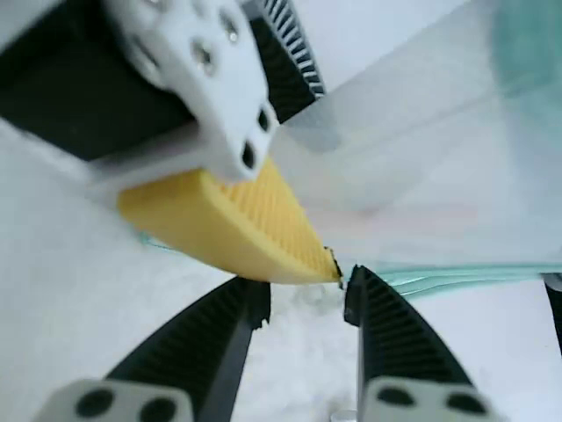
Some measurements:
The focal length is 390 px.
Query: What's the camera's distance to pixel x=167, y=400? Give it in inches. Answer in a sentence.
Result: Pixel x=167, y=400 is at a depth of 2.8in.
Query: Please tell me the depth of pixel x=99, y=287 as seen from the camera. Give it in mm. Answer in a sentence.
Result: Pixel x=99, y=287 has a depth from the camera of 199mm.
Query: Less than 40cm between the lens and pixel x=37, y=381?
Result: yes
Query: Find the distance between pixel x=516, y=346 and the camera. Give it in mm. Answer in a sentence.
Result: The distance from the camera to pixel x=516, y=346 is 394mm.
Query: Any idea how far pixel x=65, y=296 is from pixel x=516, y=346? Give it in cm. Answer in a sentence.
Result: From pixel x=65, y=296 to pixel x=516, y=346 it is 40.2cm.
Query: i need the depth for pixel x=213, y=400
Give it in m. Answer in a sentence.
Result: In this image, the depth of pixel x=213, y=400 is roughly 0.081m.
